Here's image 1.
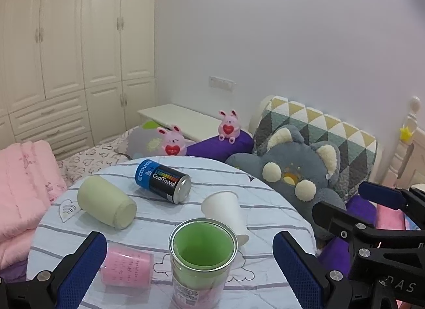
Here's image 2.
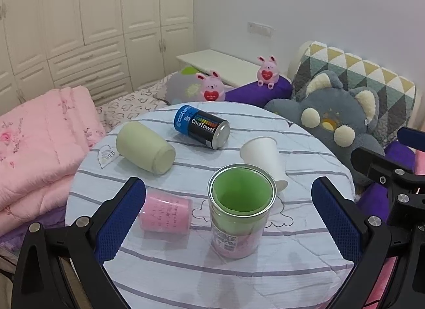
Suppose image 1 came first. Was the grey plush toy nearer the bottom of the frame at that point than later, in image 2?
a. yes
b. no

a

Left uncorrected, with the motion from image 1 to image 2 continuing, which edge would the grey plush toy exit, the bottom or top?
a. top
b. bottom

a

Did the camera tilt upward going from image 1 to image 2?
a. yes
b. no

b

